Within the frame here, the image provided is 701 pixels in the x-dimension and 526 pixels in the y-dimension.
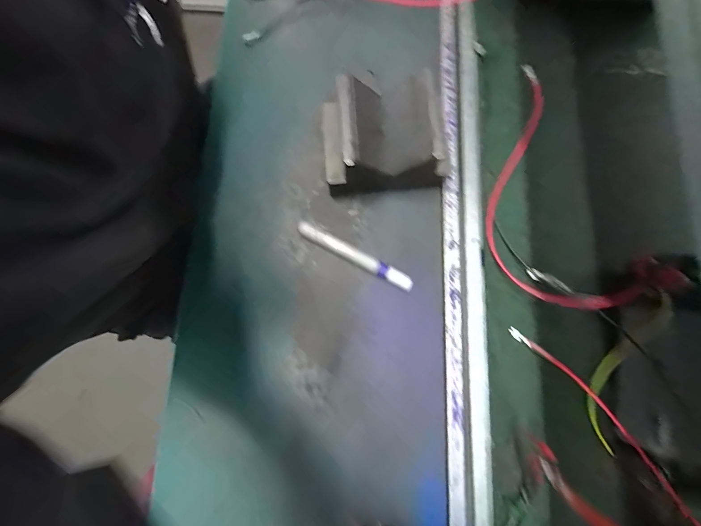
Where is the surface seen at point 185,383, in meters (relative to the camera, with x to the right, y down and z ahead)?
(-0.179, 0.131, 0.356)

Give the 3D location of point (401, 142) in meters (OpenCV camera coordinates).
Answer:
(0.055, -0.130, 0.353)

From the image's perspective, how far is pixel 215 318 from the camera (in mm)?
379

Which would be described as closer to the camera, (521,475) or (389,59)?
(521,475)

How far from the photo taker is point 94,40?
0.691 feet

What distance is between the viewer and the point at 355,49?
431 millimetres

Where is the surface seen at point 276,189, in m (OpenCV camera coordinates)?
(-0.091, -0.090, 0.404)

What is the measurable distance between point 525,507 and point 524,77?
499 mm

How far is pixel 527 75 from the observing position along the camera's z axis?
0.433 meters

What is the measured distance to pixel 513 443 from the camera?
0.344 meters

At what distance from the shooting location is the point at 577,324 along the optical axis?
0.363m

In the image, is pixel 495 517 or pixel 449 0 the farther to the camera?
pixel 449 0

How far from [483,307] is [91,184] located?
1.228 feet

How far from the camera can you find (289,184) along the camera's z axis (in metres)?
0.404

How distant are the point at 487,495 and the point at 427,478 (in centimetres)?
6.1

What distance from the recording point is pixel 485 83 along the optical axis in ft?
1.418

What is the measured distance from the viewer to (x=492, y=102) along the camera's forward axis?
0.427m

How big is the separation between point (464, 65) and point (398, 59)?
0.090 m

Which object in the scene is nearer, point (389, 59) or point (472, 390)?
point (472, 390)

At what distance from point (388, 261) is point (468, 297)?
0.098 m

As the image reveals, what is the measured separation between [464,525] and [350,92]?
45.3 centimetres
